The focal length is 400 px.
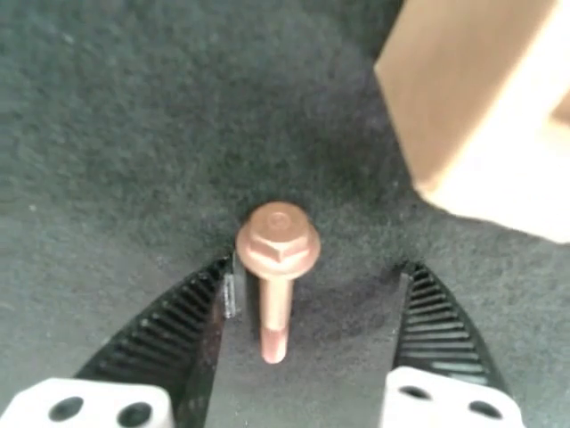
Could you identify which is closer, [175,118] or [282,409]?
[175,118]

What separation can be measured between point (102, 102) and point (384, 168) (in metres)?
0.072

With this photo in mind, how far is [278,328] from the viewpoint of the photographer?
141 millimetres

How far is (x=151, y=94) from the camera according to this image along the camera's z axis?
0.096m

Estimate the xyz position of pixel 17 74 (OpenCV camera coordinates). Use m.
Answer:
(-0.060, -0.031, 0.093)

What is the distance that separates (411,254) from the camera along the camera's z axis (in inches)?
5.00

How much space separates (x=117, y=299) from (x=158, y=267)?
0.024 m

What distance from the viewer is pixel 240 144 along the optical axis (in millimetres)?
103

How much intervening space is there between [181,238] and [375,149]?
0.064m

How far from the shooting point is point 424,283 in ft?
0.363

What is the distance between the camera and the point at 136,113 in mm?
99

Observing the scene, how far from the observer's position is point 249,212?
118 mm

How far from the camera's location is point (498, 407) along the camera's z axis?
7.4 cm

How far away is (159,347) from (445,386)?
0.059 m

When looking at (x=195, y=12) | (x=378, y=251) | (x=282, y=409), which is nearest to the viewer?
(x=195, y=12)

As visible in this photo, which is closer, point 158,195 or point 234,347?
point 158,195

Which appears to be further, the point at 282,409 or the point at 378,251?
the point at 282,409

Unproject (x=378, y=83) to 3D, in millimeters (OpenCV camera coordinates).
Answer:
(23, -28, 92)

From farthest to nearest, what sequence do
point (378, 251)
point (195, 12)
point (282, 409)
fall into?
point (282, 409), point (378, 251), point (195, 12)

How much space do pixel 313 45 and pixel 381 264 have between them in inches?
2.87

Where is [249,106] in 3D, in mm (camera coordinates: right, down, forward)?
(-6, -24, 97)

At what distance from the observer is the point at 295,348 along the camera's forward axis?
0.162 metres

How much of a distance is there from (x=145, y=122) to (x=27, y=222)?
5.3 cm
